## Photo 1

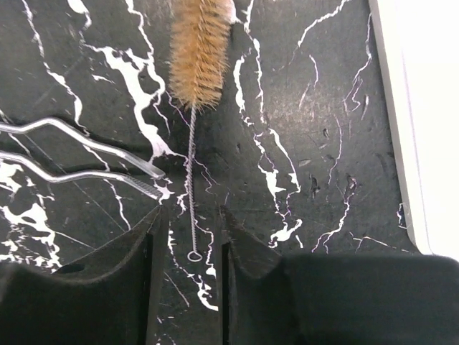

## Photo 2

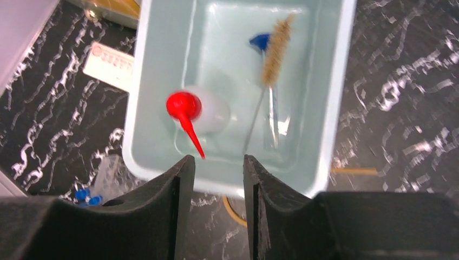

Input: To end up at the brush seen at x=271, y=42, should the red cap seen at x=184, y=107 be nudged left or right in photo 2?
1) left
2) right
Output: 2) right
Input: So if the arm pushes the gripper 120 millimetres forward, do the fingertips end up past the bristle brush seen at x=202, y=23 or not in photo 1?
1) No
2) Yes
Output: 2) Yes
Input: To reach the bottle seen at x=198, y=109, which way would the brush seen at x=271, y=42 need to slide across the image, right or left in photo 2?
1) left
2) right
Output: 1) left
